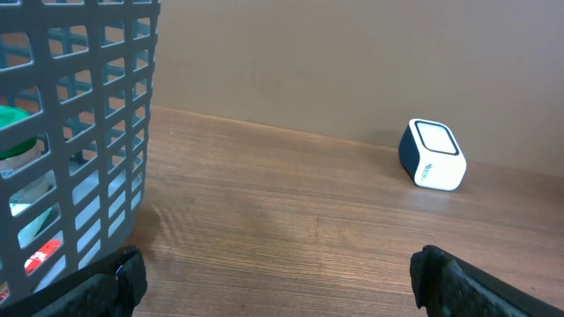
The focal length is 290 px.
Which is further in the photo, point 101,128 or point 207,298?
point 207,298

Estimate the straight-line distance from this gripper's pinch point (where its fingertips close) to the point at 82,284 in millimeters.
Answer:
55

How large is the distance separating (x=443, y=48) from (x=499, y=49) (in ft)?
0.348

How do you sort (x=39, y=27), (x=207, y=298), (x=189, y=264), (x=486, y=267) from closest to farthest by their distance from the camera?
(x=39, y=27), (x=207, y=298), (x=189, y=264), (x=486, y=267)

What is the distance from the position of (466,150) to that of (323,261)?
516mm

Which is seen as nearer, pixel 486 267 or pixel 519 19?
pixel 486 267

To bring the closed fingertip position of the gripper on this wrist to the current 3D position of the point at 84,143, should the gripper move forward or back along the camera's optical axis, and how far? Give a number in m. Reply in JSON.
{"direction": "forward", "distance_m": 0.076}

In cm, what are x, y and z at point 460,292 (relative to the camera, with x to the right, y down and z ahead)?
(4.6, 3.5, 7.4)

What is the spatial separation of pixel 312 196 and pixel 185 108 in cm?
36.1

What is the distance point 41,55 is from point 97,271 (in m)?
0.107

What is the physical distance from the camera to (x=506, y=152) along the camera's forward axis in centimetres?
65.5

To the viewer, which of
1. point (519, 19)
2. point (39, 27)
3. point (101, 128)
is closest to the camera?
point (39, 27)

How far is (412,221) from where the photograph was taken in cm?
42.3

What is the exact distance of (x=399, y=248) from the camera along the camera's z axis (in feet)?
1.205

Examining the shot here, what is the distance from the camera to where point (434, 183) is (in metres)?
0.511

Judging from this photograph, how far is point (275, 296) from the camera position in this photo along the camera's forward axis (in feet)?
0.918

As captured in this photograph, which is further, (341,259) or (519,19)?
(519,19)

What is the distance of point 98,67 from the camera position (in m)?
0.166

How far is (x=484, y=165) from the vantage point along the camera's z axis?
659mm

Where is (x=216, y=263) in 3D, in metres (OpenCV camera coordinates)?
(-0.070, 0.110, 0.300)

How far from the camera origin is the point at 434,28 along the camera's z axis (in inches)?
20.79

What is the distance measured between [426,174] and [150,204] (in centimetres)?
44.7

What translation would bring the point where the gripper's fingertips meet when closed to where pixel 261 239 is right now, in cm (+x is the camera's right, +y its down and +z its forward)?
(-2.5, 6.1, 24.5)

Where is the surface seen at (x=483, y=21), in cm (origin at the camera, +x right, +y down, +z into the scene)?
(36.8, -25.3, 51.9)

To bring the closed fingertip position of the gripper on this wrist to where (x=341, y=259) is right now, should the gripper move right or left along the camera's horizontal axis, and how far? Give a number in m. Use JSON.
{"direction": "right", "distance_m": 0.070}

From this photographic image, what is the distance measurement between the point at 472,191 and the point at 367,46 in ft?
1.124

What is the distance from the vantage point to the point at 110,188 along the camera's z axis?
22.8 cm
